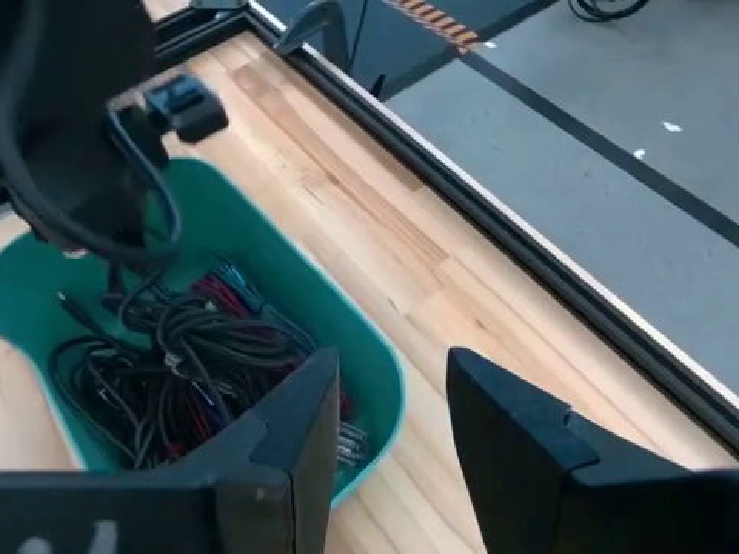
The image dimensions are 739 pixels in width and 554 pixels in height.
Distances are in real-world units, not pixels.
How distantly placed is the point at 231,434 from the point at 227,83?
61.4cm

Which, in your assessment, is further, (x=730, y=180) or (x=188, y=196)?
(x=730, y=180)

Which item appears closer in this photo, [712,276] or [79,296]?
[79,296]

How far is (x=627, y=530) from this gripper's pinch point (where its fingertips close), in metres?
0.062

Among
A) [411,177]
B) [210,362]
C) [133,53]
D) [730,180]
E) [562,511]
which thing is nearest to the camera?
[562,511]

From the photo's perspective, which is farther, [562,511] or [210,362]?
[210,362]

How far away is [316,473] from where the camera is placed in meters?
0.074

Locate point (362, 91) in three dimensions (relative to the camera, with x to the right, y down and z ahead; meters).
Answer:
(-0.008, -0.209, 0.565)

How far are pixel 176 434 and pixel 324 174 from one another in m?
0.292

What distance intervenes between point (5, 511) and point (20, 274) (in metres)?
0.382

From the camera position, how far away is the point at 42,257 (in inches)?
13.95

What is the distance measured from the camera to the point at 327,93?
57.9 centimetres

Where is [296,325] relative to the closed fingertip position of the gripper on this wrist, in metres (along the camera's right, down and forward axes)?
(-0.065, 0.019, 0.283)

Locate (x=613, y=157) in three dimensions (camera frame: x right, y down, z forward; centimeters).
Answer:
(76.5, -37.5, 159.8)

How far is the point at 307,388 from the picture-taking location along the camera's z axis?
0.269ft

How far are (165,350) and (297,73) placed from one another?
39.2 cm

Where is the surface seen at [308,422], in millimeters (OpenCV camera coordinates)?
(-9, 20, 70)

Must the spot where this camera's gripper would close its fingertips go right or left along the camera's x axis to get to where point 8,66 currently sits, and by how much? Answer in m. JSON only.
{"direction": "left", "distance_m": 0.127}

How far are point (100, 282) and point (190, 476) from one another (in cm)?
41.9

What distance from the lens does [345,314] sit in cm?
31.9

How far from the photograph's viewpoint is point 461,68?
1861 mm

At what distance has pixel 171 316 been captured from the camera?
0.371 m

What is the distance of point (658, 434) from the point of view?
0.369 meters

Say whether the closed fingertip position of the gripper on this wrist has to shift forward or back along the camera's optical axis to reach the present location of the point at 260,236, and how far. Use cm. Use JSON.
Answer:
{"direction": "forward", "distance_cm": 25.4}

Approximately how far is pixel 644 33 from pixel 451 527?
2.135 meters

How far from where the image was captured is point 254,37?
64.6cm

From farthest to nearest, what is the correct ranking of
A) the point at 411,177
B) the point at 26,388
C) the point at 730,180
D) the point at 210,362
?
the point at 730,180 → the point at 411,177 → the point at 26,388 → the point at 210,362
